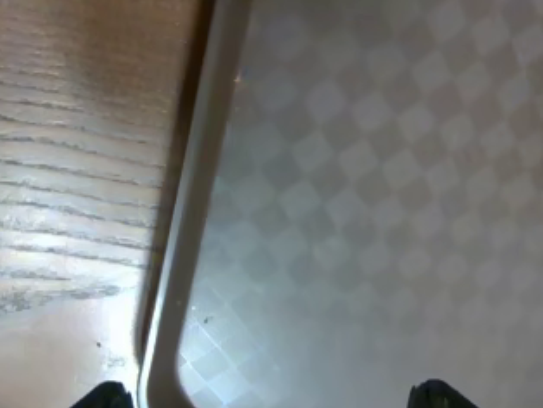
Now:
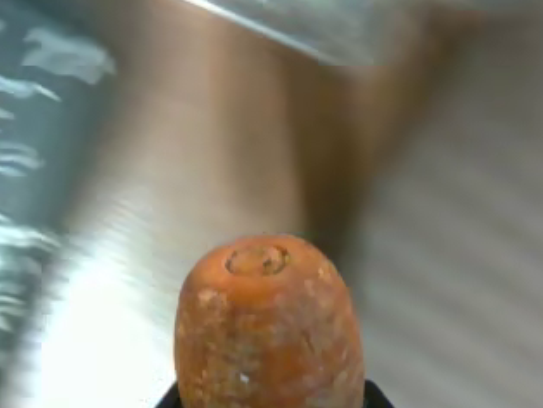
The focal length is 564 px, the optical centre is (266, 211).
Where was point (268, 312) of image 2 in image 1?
moved
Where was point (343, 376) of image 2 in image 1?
moved
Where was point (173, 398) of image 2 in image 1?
on the gripper
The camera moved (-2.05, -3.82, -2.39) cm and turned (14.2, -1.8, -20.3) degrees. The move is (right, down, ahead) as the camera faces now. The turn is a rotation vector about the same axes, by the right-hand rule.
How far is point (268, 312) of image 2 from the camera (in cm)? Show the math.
Match in image 1: it moved, so can't triangulate
Depth ≈ 7.1 cm
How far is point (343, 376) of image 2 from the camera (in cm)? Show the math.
Match in image 1: it moved, so can't triangulate
Depth ≈ 7.4 cm
